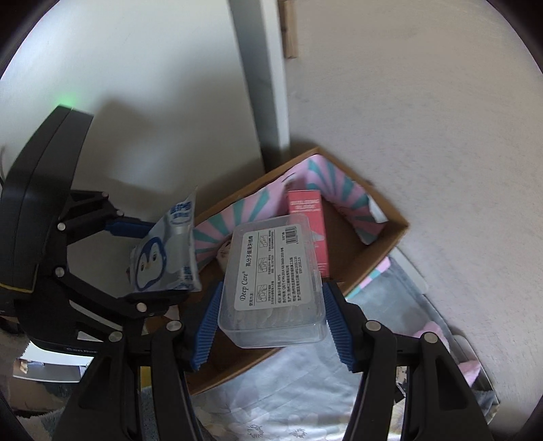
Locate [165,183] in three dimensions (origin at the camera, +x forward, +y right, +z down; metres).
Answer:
(0.239, -0.138, -0.058)

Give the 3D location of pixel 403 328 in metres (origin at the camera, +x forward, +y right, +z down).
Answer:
(0.204, 0.164, 0.125)

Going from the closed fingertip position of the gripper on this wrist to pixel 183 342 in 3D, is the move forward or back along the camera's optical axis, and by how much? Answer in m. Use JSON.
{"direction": "back", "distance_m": 0.062}

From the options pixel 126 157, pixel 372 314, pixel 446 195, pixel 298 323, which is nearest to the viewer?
pixel 298 323

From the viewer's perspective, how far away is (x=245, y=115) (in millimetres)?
250

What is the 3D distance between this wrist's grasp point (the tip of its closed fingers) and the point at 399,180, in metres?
0.161

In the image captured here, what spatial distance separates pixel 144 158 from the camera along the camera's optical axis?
7.60 inches

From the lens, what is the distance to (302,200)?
8.93 inches

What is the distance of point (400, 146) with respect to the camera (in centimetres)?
15.5

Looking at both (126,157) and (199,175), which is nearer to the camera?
(126,157)

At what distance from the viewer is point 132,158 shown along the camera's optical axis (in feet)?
0.595

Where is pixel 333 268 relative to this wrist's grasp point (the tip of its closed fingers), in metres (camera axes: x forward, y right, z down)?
(0.120, 0.073, 0.012)

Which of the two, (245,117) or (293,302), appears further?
(245,117)

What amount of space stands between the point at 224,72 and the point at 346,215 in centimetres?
23.8

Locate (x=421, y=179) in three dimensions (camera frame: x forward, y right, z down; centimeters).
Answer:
(15.6, 13.9, -4.6)

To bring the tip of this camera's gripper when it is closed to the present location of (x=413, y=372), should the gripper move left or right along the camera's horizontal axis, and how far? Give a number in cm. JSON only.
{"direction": "right", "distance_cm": 5.3}

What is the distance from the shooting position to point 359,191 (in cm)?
22.3

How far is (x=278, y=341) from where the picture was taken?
101 millimetres

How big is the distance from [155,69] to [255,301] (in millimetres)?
218

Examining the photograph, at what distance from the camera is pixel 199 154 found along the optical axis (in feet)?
0.811

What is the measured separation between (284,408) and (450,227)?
0.271 meters

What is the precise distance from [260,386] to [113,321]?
0.187m

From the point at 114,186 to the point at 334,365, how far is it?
329mm

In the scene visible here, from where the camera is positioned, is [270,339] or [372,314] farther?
[372,314]

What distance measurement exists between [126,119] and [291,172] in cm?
19.5

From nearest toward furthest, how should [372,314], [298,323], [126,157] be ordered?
[298,323] < [126,157] < [372,314]

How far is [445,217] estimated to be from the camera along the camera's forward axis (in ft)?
0.501
